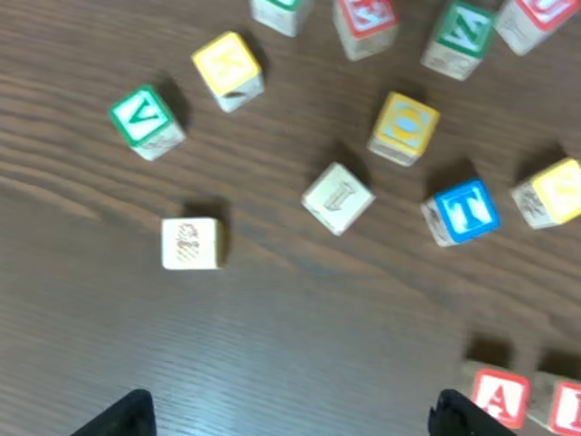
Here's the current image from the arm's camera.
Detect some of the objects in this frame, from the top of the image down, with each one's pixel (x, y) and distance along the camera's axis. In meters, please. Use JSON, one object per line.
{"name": "yellow letter block", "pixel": [227, 65], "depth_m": 0.275}
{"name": "yellow letter block", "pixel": [405, 126], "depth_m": 0.271}
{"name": "white letter block", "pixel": [150, 129], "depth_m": 0.275}
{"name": "white letter block", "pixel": [337, 198], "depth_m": 0.270}
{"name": "white letter block", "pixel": [189, 243], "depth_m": 0.271}
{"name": "white letter block", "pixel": [504, 394], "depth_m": 0.263}

